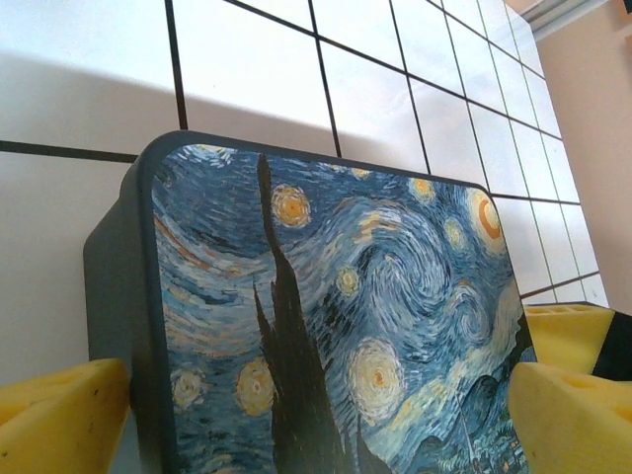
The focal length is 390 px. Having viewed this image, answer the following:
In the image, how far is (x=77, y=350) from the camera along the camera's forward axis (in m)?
0.133

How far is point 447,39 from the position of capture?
392mm

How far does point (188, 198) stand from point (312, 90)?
6.88 inches

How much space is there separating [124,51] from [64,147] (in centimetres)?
5.4

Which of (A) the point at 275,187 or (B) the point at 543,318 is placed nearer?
(A) the point at 275,187

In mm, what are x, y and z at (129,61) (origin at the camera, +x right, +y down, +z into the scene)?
(-80, -77, 168)

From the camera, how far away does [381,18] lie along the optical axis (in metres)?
0.316

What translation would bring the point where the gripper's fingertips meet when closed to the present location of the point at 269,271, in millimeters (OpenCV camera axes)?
(-13, -26, 4)

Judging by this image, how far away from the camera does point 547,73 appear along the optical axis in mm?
640

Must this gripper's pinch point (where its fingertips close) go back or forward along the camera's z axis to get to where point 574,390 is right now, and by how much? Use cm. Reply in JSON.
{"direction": "back", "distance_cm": 1.9}

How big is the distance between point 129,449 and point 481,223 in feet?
0.531

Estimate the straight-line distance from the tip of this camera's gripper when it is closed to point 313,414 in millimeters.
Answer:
9

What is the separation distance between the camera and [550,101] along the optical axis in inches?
23.22

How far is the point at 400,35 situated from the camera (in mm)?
330

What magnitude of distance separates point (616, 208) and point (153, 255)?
0.689 meters

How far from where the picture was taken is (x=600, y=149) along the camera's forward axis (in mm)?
588

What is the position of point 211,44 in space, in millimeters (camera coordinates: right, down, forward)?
(-53, -100, 199)

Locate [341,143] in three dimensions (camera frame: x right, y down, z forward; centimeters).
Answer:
(1.7, -6.0, 24.7)

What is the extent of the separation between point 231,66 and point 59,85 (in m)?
0.084

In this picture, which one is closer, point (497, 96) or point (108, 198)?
point (108, 198)

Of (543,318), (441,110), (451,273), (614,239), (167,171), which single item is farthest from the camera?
(614,239)

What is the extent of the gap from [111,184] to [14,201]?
0.032 m

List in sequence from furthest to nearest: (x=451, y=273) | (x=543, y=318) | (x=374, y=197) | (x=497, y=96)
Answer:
(x=497, y=96), (x=543, y=318), (x=451, y=273), (x=374, y=197)

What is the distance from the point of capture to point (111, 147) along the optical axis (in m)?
0.155

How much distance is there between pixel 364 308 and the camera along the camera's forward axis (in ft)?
0.383

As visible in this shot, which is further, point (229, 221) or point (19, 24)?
point (19, 24)

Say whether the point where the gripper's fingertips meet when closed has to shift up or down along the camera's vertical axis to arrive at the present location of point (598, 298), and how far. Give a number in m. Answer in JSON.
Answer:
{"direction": "down", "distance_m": 0.046}
